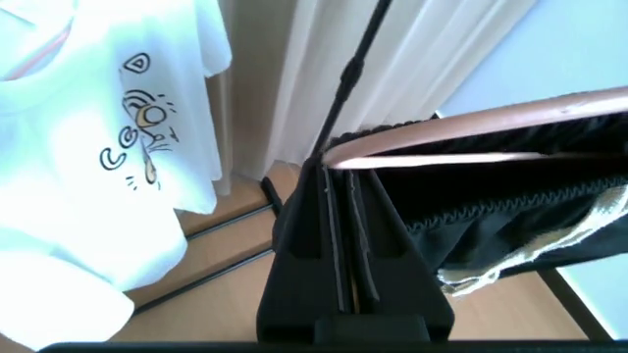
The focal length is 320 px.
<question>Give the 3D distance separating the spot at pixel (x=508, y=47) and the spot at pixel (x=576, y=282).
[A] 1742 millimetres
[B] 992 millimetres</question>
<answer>[B] 992 millimetres</answer>
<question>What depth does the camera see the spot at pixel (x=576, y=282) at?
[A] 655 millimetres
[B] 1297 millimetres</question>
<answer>[B] 1297 millimetres</answer>
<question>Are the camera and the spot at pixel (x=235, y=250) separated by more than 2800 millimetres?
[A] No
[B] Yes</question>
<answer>[A] No</answer>
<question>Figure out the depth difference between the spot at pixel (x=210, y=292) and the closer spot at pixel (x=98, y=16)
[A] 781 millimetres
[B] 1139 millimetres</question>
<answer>[A] 781 millimetres</answer>
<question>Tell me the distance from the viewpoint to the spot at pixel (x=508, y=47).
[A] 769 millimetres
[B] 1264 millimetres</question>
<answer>[B] 1264 millimetres</answer>
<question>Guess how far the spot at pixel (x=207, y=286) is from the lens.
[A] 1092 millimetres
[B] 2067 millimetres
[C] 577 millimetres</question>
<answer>[A] 1092 millimetres</answer>
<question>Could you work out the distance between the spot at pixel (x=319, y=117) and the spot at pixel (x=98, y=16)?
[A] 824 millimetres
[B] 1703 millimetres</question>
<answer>[A] 824 millimetres</answer>
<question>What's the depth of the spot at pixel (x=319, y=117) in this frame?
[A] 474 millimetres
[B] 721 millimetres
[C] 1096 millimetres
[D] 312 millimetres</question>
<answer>[C] 1096 millimetres</answer>
